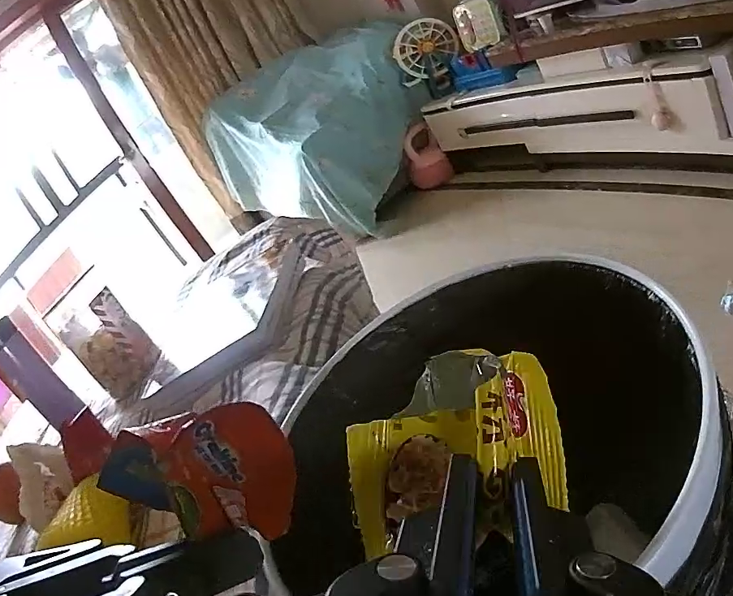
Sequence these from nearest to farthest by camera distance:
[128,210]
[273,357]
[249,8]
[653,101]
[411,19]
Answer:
1. [273,357]
2. [653,101]
3. [411,19]
4. [249,8]
5. [128,210]

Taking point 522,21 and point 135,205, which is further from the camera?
point 135,205

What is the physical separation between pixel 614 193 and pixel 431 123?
83.8 centimetres

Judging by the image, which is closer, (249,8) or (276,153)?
(276,153)

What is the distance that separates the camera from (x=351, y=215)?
1.86 meters

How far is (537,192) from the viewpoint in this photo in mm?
1471

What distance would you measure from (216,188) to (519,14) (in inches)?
68.58

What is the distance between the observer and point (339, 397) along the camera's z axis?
0.27m

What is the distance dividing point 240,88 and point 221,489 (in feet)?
8.21

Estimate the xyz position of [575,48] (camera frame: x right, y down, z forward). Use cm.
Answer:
(52.2, -69.7, 115.4)

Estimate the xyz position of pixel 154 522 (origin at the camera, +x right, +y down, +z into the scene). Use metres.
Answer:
(-0.156, 0.147, 0.302)

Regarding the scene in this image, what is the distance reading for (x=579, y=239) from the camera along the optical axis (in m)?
1.16

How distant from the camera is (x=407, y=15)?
74.47 inches

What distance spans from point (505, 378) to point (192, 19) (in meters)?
2.81

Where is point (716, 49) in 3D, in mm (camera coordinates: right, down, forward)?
(766, -619, 852)

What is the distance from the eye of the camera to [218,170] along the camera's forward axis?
2.49 meters

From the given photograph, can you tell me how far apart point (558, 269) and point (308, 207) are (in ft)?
5.84

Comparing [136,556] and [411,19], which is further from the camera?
[411,19]

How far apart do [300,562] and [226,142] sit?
7.742 feet

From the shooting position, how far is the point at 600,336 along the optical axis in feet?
0.72

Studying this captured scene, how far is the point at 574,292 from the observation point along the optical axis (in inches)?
8.76

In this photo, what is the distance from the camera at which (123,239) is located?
371.0 cm

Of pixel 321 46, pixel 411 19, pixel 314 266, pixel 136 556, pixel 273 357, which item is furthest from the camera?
pixel 321 46
